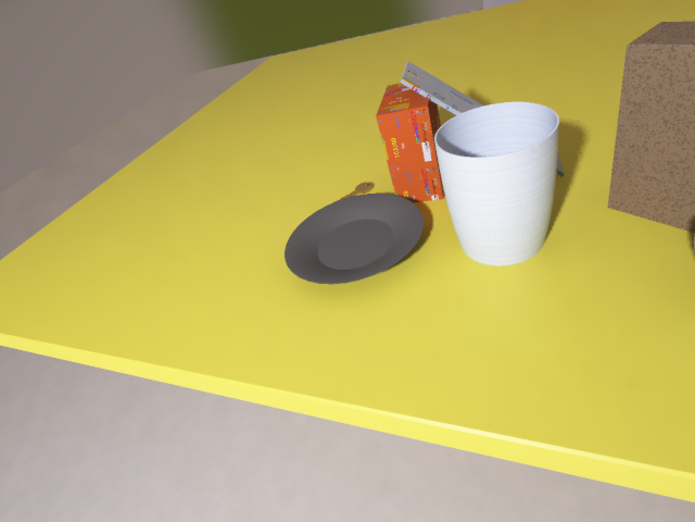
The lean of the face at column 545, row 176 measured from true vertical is 2 deg.
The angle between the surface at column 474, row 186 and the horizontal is 89 deg.
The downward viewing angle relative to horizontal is 37 deg.
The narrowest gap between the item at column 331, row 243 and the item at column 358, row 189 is 2.2 cm.
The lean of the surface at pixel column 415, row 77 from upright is 49 deg.
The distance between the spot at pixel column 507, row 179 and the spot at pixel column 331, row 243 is 20.4 cm.
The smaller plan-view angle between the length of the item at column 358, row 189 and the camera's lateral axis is 20 deg.
